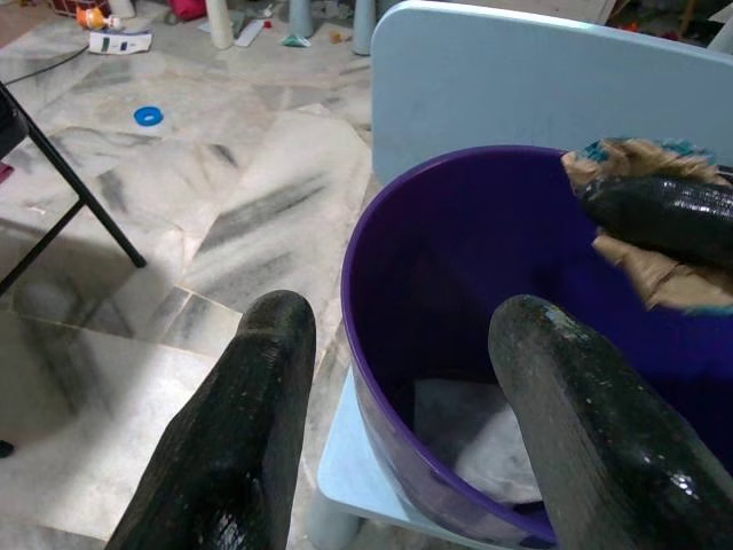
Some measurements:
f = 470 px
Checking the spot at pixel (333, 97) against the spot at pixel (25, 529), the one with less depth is the spot at pixel (25, 529).
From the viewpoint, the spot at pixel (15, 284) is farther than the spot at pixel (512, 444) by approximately 44.7 centimetres.
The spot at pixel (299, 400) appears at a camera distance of 8.3 centimetres.
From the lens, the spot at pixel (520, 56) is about 40.9 centimetres away.
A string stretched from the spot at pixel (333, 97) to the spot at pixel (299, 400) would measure 141.0 centimetres.
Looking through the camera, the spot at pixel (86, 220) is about 104.7 centimetres away.
